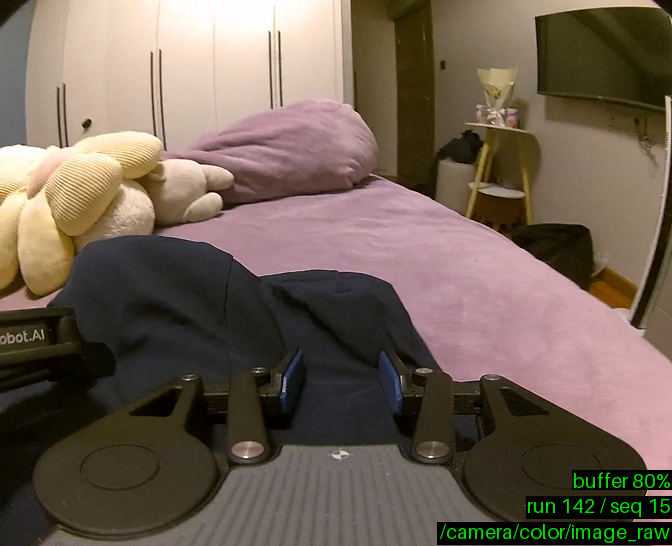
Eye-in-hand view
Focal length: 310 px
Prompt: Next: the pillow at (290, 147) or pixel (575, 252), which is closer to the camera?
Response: Closer: the pillow at (290, 147)

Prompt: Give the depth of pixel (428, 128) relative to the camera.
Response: About 8.9 feet.

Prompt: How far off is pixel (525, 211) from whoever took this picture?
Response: I'd estimate 5.6 feet.

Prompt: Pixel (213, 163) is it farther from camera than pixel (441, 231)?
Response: Yep

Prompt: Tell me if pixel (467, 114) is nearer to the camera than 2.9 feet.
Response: Nope

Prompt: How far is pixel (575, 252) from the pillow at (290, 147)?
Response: Around 4.6 feet.

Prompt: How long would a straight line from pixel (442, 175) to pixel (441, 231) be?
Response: About 6.0 feet apart.

